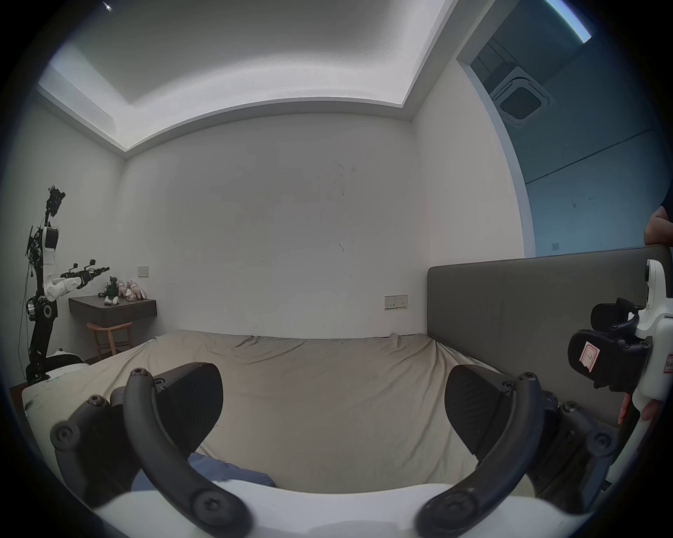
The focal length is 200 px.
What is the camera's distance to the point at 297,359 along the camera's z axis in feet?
3.283

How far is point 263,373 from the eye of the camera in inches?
31.70

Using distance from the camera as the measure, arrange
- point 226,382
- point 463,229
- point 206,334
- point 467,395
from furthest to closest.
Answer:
point 206,334 → point 463,229 → point 226,382 → point 467,395

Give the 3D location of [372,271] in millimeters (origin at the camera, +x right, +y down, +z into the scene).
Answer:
(256, 11, 1402)

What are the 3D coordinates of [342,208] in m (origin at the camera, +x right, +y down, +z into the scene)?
(0.042, -0.444, 1.400)

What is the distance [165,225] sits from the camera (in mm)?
1297

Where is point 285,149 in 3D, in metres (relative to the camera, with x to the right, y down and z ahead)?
(-0.410, -0.969, 1.387)

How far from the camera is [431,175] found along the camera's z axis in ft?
4.331

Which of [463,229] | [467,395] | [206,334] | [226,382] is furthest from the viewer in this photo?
[206,334]

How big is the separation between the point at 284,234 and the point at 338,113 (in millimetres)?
1209

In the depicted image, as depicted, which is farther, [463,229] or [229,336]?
[229,336]

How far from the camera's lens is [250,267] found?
1.346 metres

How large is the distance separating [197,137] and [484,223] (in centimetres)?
241.4

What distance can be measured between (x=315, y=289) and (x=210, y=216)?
1012 mm

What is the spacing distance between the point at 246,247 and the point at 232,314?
504 millimetres

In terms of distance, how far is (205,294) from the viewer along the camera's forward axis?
1316 mm

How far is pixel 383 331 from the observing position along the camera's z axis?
1400 mm

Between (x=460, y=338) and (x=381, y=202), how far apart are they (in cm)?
107.4

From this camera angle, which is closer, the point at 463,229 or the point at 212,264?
the point at 463,229

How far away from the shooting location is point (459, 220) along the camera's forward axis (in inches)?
41.83

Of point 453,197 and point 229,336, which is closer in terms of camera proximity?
point 453,197

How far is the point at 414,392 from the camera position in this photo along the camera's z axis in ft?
2.084

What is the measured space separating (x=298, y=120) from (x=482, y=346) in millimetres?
2074
